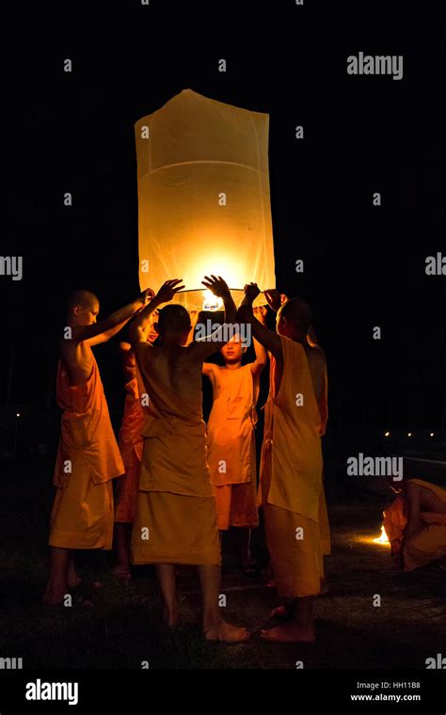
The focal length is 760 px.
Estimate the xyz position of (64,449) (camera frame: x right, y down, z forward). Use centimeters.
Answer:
(-109, 63, 524)

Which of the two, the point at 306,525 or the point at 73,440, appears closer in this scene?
the point at 306,525

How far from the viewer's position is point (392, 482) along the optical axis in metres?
6.64

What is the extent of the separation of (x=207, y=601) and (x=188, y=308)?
1.84 metres

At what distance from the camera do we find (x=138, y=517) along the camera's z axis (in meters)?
4.41

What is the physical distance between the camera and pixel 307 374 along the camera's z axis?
4539mm

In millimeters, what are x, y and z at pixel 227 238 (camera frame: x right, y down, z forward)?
(26, -742, 4750)

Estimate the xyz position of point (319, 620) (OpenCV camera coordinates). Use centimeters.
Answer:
(59, 160, 462)

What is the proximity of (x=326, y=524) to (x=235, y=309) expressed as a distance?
1555 millimetres

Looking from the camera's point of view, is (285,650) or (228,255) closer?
(285,650)

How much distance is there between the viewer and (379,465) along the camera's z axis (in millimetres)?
19984

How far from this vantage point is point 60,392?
5.31 m

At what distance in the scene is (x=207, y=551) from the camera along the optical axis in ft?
14.1

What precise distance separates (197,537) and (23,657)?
3.66ft

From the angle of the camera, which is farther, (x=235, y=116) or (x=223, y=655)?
(x=235, y=116)

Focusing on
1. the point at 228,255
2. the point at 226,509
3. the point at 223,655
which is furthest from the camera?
the point at 226,509

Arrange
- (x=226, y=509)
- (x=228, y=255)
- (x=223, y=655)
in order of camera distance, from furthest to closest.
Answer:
(x=226, y=509)
(x=228, y=255)
(x=223, y=655)

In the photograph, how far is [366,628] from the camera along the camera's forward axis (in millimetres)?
4387

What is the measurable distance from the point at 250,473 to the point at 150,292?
2134mm

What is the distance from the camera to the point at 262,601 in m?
5.15

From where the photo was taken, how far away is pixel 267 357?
6.23m

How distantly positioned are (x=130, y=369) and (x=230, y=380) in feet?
2.80

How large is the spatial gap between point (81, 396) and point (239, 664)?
2210 millimetres
